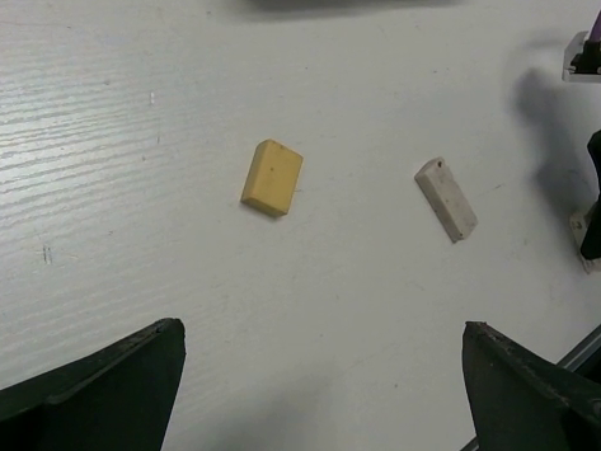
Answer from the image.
> For this image, determine the depth of the tan rectangular eraser at (273, 175). (in mm) Roughly is fine. Number only.
246
> How much is the width of the tan rectangular eraser at (273, 175) (mm)? Roughly is fine. Number only.
24
> how long is the tan rectangular eraser at (273, 175) actually, not in the image
(in mm) Roughly is fine. Number only.
34
